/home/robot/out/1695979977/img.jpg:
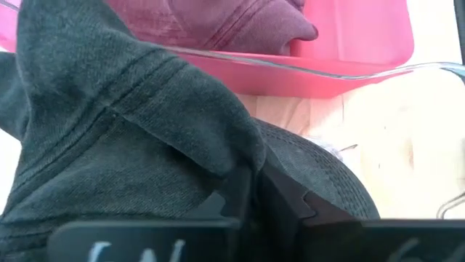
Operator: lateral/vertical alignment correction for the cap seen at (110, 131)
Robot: left by 6.3 cm, up by 2.2 cm
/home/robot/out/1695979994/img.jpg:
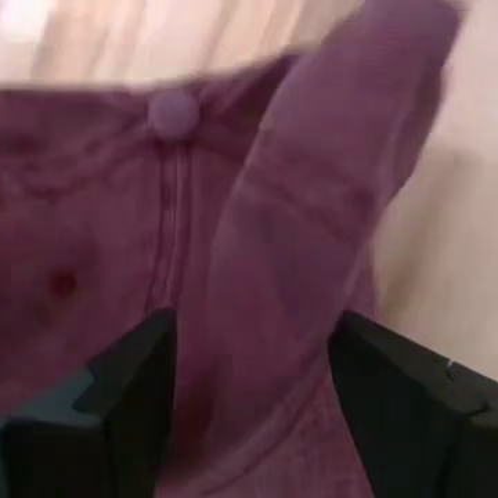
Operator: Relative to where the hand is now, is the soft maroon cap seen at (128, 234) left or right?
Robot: left
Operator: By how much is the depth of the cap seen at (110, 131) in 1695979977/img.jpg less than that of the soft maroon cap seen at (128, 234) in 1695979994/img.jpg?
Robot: 4.4 cm
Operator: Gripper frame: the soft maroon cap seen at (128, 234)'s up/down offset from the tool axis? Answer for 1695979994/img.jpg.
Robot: up by 1.2 cm
